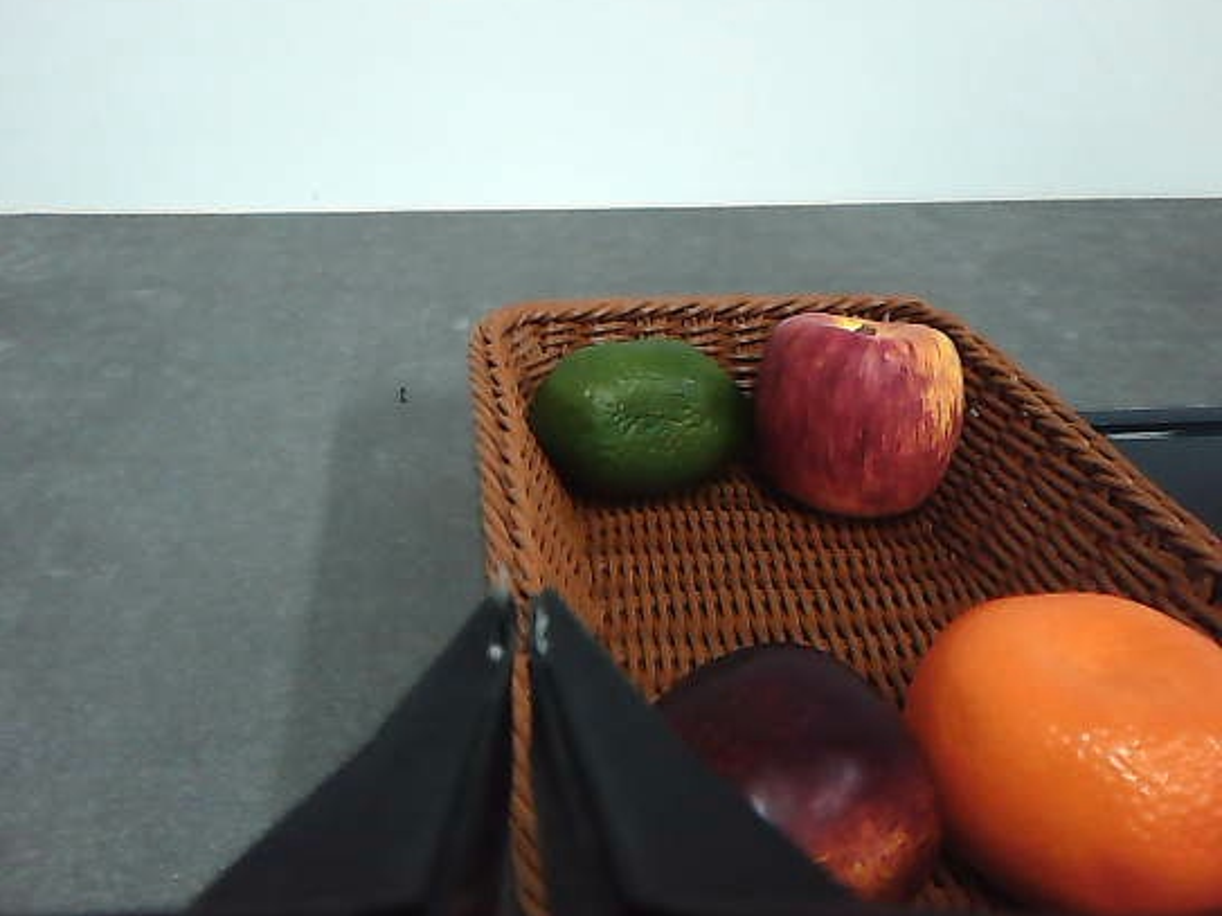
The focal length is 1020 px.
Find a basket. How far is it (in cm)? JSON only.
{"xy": [730, 572], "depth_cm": 34.5}
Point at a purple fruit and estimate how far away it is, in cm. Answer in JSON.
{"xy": [802, 759], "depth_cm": 20.3}
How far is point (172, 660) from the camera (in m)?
0.32
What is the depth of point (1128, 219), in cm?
74.1
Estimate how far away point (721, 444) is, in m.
0.37
